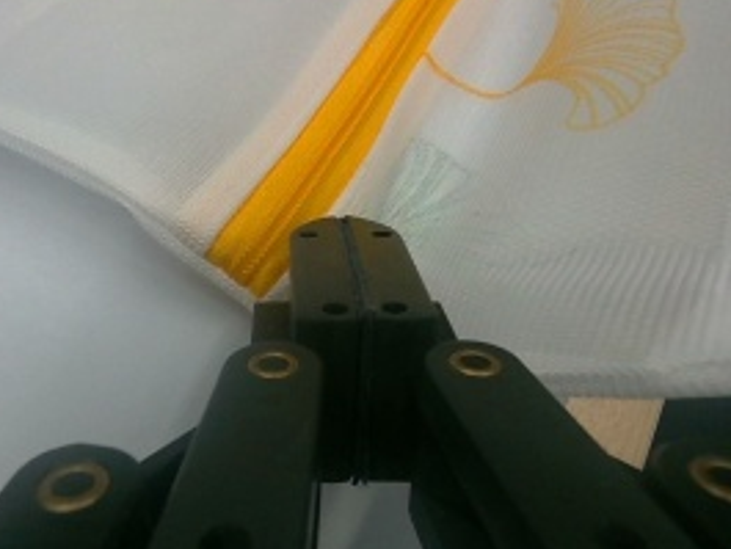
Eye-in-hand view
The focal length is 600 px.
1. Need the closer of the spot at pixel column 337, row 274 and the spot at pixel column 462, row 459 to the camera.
the spot at pixel column 462, row 459
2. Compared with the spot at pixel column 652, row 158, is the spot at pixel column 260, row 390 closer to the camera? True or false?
true
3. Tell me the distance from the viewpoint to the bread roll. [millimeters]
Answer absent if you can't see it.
absent
